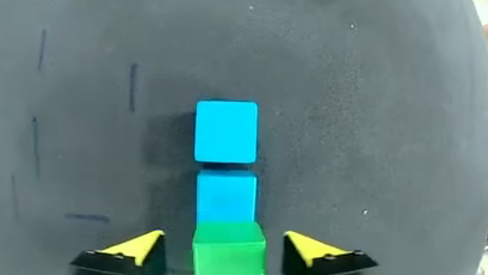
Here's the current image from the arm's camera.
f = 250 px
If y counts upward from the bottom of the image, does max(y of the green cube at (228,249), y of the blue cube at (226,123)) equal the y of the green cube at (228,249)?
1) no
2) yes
1) no

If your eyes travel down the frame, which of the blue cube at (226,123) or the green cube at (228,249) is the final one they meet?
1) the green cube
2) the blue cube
1) the green cube

